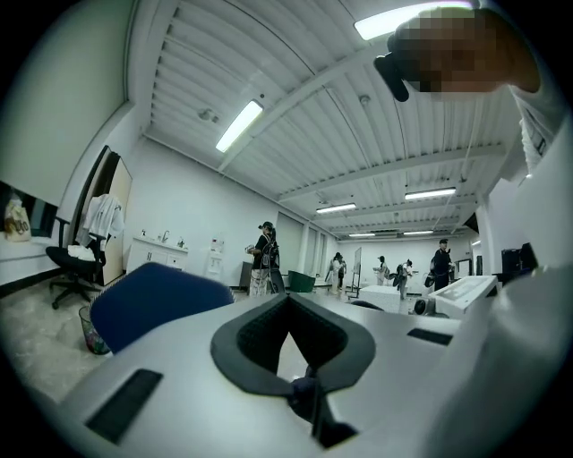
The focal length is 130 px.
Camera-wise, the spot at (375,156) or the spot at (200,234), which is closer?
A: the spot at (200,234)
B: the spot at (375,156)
B
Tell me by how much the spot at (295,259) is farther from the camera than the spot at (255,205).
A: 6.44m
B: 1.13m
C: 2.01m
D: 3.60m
B
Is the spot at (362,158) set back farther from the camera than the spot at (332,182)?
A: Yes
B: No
B
